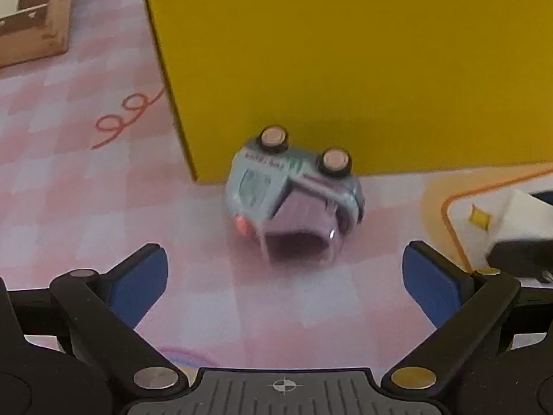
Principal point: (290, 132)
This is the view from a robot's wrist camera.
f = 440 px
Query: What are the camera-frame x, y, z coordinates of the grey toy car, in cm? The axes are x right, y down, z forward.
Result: [0.3, 2.3, 17.7]
